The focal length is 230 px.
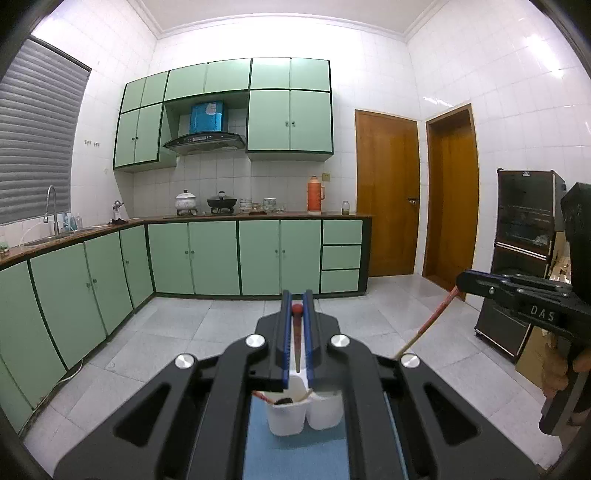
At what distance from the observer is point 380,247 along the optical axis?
9.034ft

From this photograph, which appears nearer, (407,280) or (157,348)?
(157,348)

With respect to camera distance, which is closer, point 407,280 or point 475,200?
point 475,200

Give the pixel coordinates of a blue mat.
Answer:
[295,454]

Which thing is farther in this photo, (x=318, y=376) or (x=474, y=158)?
(x=474, y=158)

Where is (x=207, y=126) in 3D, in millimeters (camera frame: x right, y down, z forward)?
(-933, -1215, 2017)

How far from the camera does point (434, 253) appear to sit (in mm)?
2634

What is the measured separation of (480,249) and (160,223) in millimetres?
3121

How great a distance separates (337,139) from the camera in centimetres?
245.7

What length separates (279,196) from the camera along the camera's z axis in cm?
252.3

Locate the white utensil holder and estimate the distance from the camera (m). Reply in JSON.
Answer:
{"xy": [303, 410], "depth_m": 0.309}

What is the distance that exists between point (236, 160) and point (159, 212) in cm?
115.3

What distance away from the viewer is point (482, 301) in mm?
1604

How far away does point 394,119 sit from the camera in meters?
2.455

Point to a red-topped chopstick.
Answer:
[297,332]

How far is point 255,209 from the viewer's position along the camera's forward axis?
214.1 centimetres

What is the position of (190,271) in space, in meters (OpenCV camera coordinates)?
(-1.033, 0.278, 2.035)

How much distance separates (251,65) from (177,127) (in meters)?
1.146

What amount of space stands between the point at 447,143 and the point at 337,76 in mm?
1629

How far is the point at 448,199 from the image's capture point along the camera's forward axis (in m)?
2.339
